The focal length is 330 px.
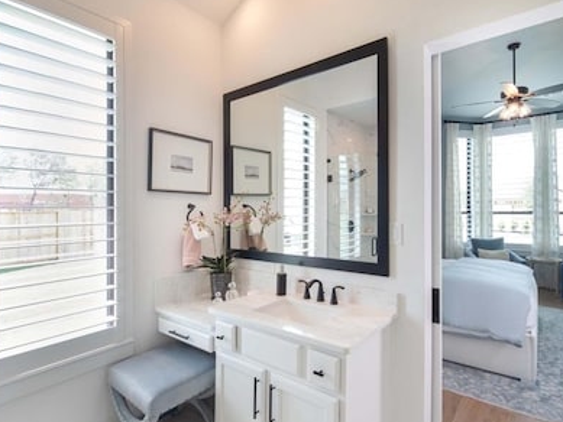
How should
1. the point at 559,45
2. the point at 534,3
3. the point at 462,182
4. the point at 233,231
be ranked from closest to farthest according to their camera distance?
the point at 534,3 → the point at 233,231 → the point at 559,45 → the point at 462,182

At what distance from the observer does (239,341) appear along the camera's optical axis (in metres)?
1.64

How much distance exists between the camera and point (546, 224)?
196 inches

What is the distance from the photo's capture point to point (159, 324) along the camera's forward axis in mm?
2086

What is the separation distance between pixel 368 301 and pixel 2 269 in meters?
1.74

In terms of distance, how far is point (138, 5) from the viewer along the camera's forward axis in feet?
7.15

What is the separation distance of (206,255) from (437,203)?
5.18ft

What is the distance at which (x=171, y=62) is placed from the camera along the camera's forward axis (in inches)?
90.8

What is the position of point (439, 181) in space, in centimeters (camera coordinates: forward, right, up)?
(169, 83, 14)

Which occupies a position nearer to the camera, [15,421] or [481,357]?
[15,421]

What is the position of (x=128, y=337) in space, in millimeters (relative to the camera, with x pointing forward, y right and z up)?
(1949, -883, -755)

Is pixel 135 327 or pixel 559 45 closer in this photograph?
pixel 135 327

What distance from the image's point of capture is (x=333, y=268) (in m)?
1.88

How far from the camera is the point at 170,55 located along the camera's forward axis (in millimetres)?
2305

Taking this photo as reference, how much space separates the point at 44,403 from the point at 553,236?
21.1ft

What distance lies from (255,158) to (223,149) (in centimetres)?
32

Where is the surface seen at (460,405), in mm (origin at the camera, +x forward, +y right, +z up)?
(2127, 1276, -1383)

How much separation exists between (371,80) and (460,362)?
97.3 inches

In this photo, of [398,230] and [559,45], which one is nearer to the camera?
[398,230]

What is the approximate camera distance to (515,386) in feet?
7.59

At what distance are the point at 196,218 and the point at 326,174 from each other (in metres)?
0.97

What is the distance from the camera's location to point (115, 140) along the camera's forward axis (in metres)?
1.96

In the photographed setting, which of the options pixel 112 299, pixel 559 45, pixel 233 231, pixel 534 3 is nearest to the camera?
pixel 534 3
